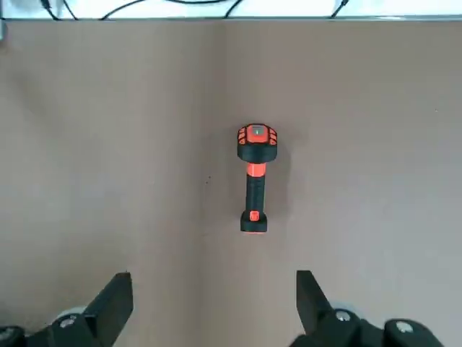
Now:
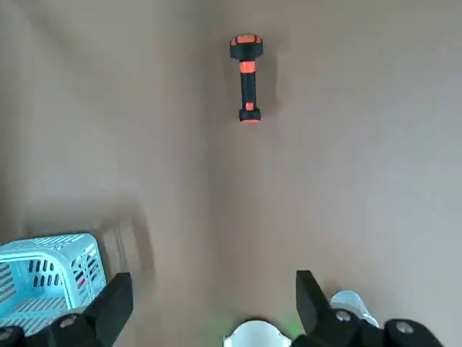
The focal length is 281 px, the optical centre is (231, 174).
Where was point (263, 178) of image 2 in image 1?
[263, 293]
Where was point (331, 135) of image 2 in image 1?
[349, 251]
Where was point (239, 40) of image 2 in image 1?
[249, 138]
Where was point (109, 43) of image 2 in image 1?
[95, 116]
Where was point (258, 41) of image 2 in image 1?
[272, 140]
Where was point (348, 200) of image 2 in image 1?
hidden
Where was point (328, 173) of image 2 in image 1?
[341, 294]
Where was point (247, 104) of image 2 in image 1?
[252, 213]
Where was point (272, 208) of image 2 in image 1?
[270, 329]
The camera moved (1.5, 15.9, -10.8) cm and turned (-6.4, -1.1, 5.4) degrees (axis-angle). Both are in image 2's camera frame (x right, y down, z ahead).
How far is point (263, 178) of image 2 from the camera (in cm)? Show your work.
Match in image 1: (263, 293)
Lens distortion: small
Corrected for the turn = (263, 293) rotated by (6.4, 1.1, -5.4) degrees = (276, 254)
Disparity in y = 254 - 178 = 76 px
Pixels from centre = 254 - 174 = 80 px
Depth = (focal length * move down - pixels from centre * move ahead) / disparity = (281 * 15.9 - 80 * (-10.8)) / 76 = (4467.9 - (-864)) / 76 = 5331.9 / 76 = 70.2 cm
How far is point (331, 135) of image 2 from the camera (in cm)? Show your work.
Match in image 1: (349, 251)
Lens distortion: small
Corrected for the turn = (349, 251) rotated by (6.4, 1.1, -5.4) degrees = (358, 207)
Disparity in y = 207 - 135 = 72 px
Pixels from centre = 207 - 174 = 33 px
Depth = (focal length * move down - pixels from centre * move ahead) / disparity = (281 * 15.9 - 33 * (-10.8)) / 72 = (4467.9 - (-356.4)) / 72 = 4824.3 / 72 = 67.0 cm
